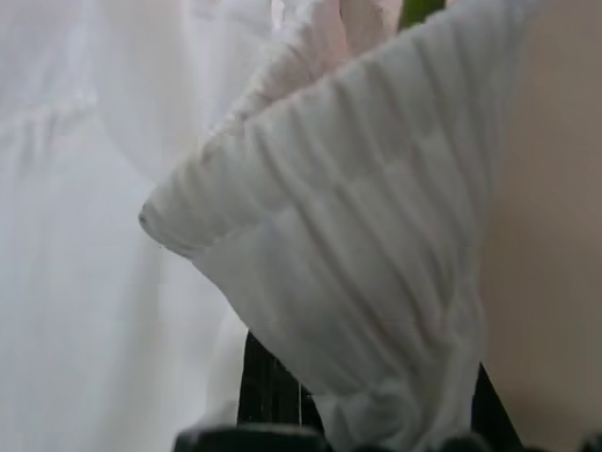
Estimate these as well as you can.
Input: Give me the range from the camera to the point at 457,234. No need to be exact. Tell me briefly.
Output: The point at 457,234 is at a depth of 0.10 metres.
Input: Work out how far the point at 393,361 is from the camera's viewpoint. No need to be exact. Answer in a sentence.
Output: As far as I can tell, the point at 393,361 is 0.09 metres from the camera.
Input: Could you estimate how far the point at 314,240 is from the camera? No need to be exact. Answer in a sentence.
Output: From the lens, the point at 314,240 is about 0.09 metres away.
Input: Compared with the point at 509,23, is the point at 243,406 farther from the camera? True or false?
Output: False
